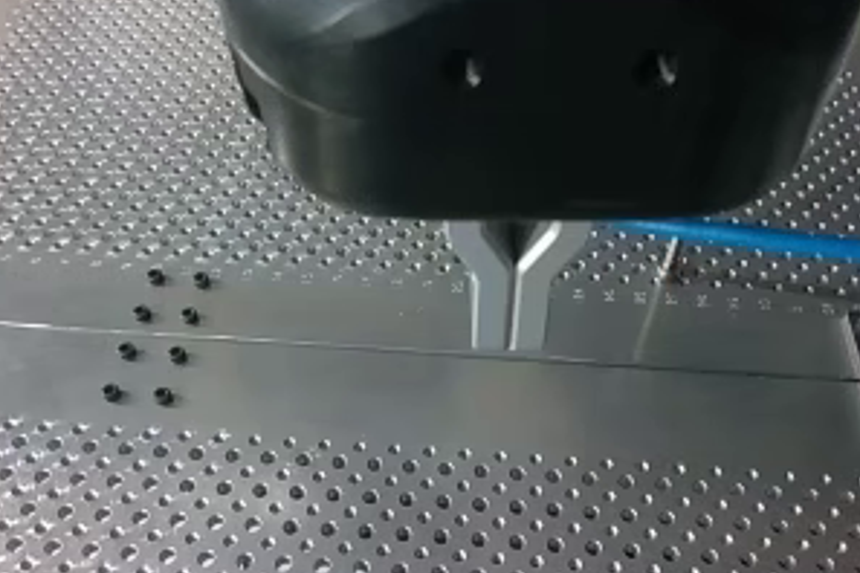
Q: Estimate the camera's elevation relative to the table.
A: 44.0 centimetres
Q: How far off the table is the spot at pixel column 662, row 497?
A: 0.0 centimetres
